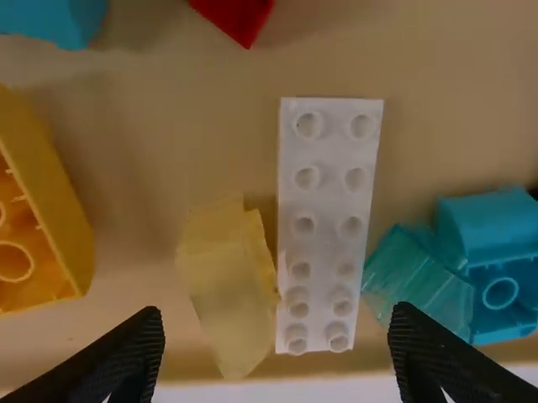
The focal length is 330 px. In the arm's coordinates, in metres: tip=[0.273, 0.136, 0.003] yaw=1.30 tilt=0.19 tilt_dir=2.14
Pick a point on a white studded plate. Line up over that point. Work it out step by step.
White studded plate: at (323, 218)
Spot straight below the gripper: (268, 277)
Offset right in the image: about 0.020 m
Offset up in the image: about 0.022 m
Image right, in the arm's axes = (cos(yaw), sin(yaw)) = (cos(1.30), sin(1.30)) = (0.267, 0.964)
Image up, in the arm's axes = (-sin(yaw), cos(yaw)) = (-0.964, 0.267)
Move = offset right * image right + offset up * image up = 0.020 * (0.267, 0.964) + 0.022 * (-0.964, 0.267) = (-0.016, 0.025) m
New position = tip + move = (0.273, 0.136) + (-0.016, 0.025) = (0.257, 0.161) m
Distance to move = sqrt((-0.016)^2 + 0.025^2) = 0.030 m
Already lined up (within 0.02 m)? 0.030 >= 0.02, so no
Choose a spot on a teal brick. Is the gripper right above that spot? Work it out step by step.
Teal brick: at (493, 222)
Spot straight below the gripper: (268, 277)
Offset right in the image: about 0.077 m
Offset up in the image: about 0.021 m
Image right, in the arm's axes = (cos(yaw), sin(yaw)) = (cos(1.30), sin(1.30)) = (0.267, 0.964)
Image up, in the arm's axes = (-sin(yaw), cos(yaw)) = (-0.964, 0.267)
Move = offset right * image right + offset up * image up = 0.077 * (0.267, 0.964) + 0.021 * (-0.964, 0.267) = (0.000, 0.080) m
New position = tip + move = (0.273, 0.136) + (0.000, 0.080) = (0.273, 0.216) m
Distance to move = sqrt(0.000^2 + 0.080^2) = 0.080 m
Lined up (within 0.02 m)? 0.080 >= 0.02, so no
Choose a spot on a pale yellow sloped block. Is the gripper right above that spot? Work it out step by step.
Pale yellow sloped block: at (226, 290)
Spot straight below the gripper: (268, 277)
Offset right in the image: about -0.013 m
Offset up in the image: about 0.014 m, ignoring height (the point only appears below the landing spot because of the viewpoint)
Image right, in the arm's axes = (cos(yaw), sin(yaw)) = (cos(1.30), sin(1.30)) = (0.267, 0.964)
Image up, in the arm's axes = (-sin(yaw), cos(yaw)) = (-0.964, 0.267)
Move = offset right * image right + offset up * image up = -0.013 * (0.267, 0.964) + 0.014 * (-0.964, 0.267) = (-0.017, -0.009) m
New position = tip + move = (0.273, 0.136) + (-0.017, -0.009) = (0.256, 0.127) m
Distance to move = sqrt((-0.017)^2 + (-0.009)^2) = 0.019 m
Lined up (within 0.02 m)? 0.019 < 0.02, so yes
